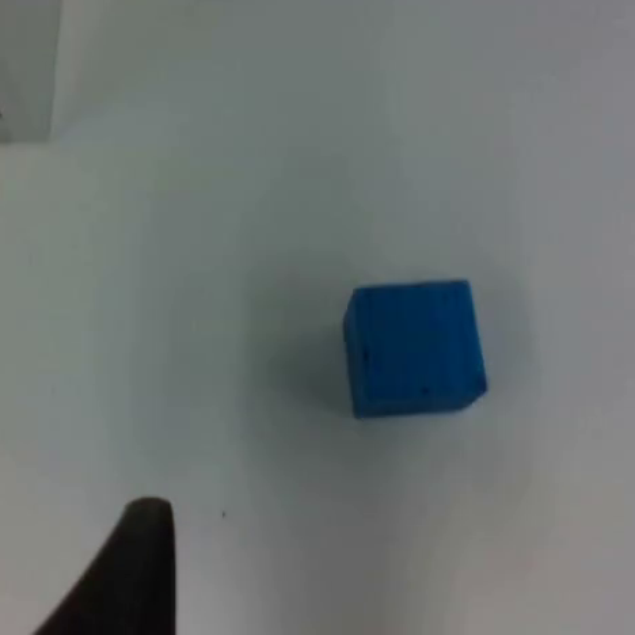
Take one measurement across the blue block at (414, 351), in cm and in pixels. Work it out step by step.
Physical size ~ 5.8 cm
Edge pixels: (408, 285), (420, 413)
Size in the image = sqrt((420 - 408)**2 + (413 - 285)**2) = 129 px
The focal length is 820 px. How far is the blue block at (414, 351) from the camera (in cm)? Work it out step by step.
Depth = focal length * physical size / size in the image = 820 * 5.8 / 129 = 36.9 cm
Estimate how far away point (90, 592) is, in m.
0.087
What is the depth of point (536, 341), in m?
0.390
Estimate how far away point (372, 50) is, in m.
0.439
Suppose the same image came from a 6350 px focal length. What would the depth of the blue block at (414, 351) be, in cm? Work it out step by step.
Depth = focal length * physical size / size in the image = 6350 * 5.8 / 129 = 285.5 cm
